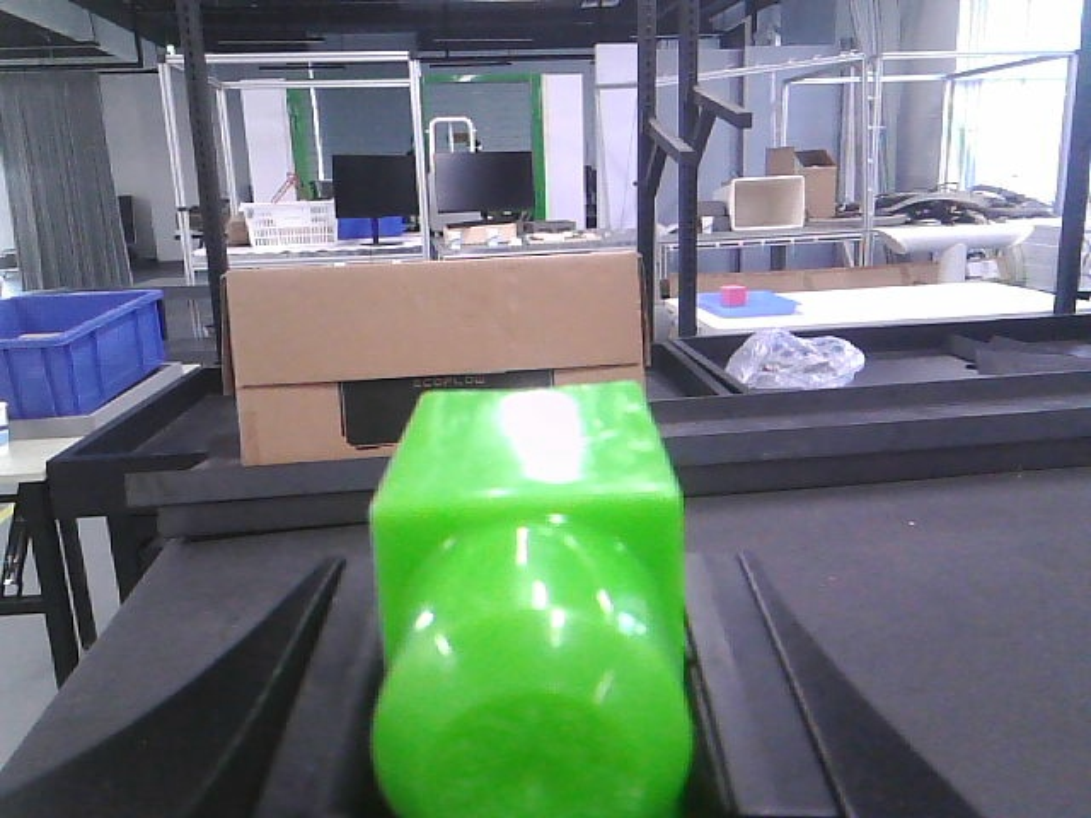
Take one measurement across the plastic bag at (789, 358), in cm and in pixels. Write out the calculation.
True span ≈ 24.5 cm
Edges: (732, 357), (863, 361)
Span in the image = √((863 - 732)² + (361 - 357)²) = 131 px
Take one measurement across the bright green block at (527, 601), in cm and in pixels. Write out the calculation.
True span ≈ 3.2 cm
Edges: (381, 602), (683, 600)
Span in the image = √((683 - 381)² + (602 - 600)²) = 302 px
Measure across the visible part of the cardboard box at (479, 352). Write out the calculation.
True span ≈ 44.5 cm
Edges: (232, 368), (642, 342)
Span in the image = √((642 - 232)² + (368 - 342)²) = 411 px
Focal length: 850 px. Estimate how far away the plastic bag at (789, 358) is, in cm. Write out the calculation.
Distance = focal length · true span / span in the image = 850 · 24.5 / 131 = 159.0 cm
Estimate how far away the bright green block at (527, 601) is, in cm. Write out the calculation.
Distance = focal length · true span / span in the image = 850 · 3.2 / 302 = 9.0 cm
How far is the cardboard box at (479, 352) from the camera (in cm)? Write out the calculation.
Distance = focal length · true span / span in the image = 850 · 44.5 / 411 = 92.0 cm
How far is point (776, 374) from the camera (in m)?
1.641
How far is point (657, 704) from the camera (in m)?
0.080
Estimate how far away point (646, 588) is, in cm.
8.7
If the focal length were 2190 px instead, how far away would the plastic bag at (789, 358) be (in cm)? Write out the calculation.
Distance = focal length · true span / span in the image = 2190 · 24.5 / 131 = 409.6 cm
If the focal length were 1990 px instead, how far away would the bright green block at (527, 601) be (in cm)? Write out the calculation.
Distance = focal length · true span / span in the image = 1990 · 3.2 / 302 = 21.1 cm
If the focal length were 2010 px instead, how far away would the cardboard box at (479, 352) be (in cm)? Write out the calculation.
Distance = focal length · true span / span in the image = 2010 · 44.5 / 411 = 217.6 cm
